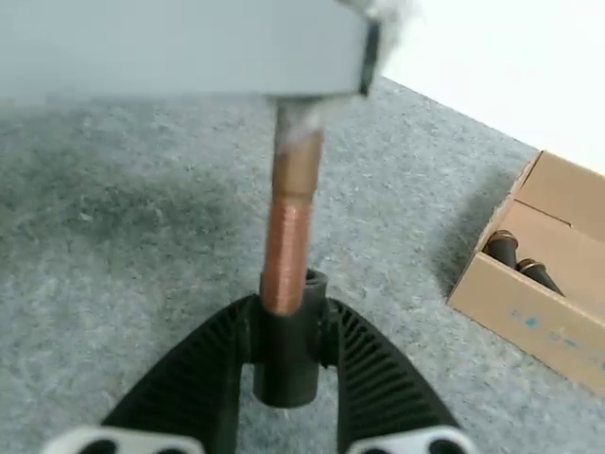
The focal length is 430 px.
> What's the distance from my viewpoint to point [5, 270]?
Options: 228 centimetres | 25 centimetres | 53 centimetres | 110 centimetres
25 centimetres
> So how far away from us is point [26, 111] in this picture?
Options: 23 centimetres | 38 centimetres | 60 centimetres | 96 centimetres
38 centimetres
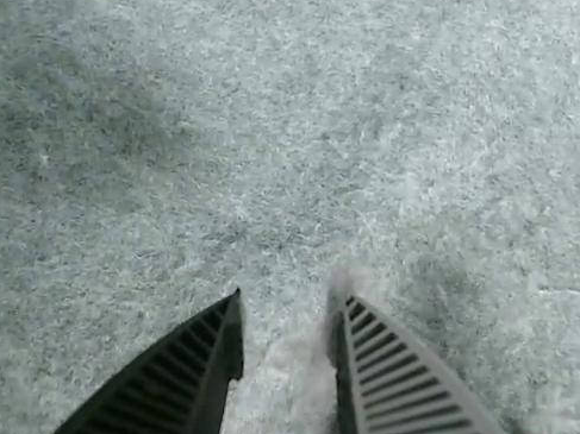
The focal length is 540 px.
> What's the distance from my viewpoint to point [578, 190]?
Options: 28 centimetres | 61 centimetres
28 centimetres
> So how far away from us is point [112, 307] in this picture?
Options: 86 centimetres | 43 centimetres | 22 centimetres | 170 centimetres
22 centimetres
